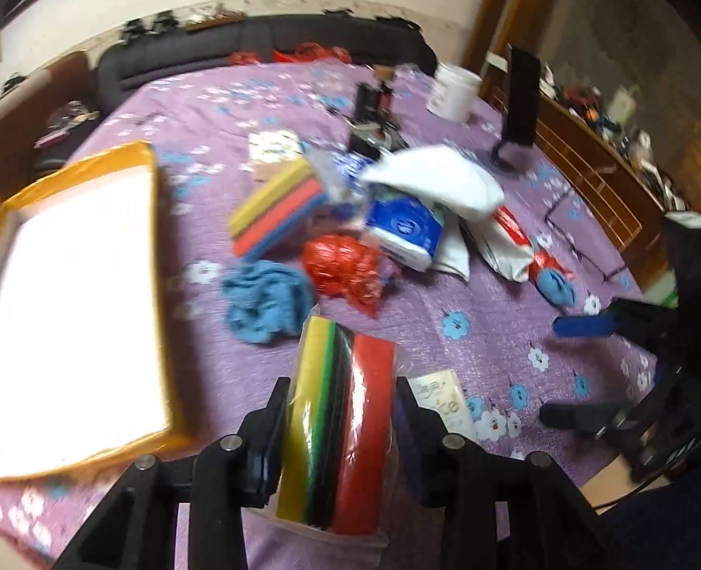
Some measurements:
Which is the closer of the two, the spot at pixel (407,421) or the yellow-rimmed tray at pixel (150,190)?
the spot at pixel (407,421)
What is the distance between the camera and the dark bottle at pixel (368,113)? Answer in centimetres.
Estimated at 38.7 cm.
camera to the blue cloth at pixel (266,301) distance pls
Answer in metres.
Approximately 0.176 m.
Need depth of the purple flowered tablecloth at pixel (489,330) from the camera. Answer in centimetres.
Roughly 22.6 cm.
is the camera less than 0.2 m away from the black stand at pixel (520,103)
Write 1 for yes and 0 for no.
0
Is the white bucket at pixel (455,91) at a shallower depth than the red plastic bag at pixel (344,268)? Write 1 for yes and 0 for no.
0
